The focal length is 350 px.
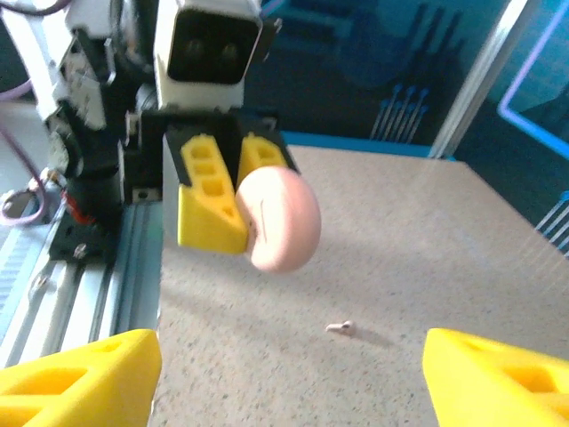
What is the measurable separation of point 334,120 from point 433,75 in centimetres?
25.0

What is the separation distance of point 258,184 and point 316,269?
13.20 inches

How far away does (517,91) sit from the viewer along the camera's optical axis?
0.750 metres

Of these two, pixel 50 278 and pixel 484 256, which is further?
pixel 484 256

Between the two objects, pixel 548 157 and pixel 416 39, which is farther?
pixel 416 39

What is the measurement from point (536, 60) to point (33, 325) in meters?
0.953

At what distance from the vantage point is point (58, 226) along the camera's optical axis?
1.367 feet

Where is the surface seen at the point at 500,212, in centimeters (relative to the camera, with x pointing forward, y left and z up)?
(71.4, -44.3, 1.0)

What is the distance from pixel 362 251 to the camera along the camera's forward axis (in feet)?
1.712

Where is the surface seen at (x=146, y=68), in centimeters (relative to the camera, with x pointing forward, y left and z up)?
(24.6, 9.9, 10.5)

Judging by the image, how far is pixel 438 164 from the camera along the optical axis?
83.6cm

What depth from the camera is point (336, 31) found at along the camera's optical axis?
2.276 feet

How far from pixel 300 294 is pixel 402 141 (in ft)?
2.053

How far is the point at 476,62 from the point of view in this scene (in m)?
0.802

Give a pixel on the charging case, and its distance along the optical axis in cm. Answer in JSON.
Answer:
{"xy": [279, 219], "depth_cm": 14.4}

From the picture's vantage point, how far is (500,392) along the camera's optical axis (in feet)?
0.199

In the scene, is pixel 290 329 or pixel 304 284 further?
pixel 304 284

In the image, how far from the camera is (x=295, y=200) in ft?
0.467
